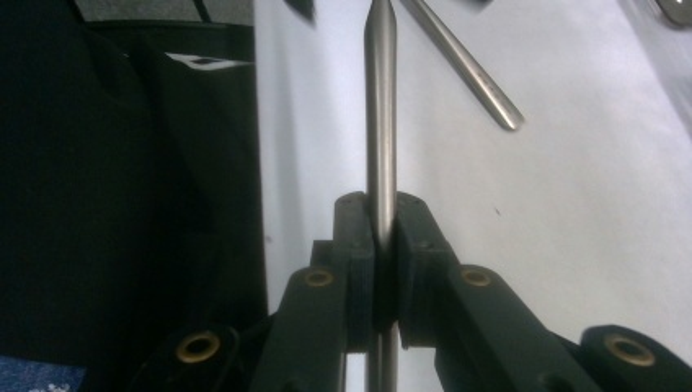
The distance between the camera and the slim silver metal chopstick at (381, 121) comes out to 0.085 m.
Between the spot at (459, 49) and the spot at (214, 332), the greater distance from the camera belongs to the spot at (459, 49).
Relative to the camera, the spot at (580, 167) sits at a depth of 0.184 m.
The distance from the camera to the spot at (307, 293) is 0.063 m.
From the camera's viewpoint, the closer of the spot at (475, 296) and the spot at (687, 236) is the spot at (475, 296).
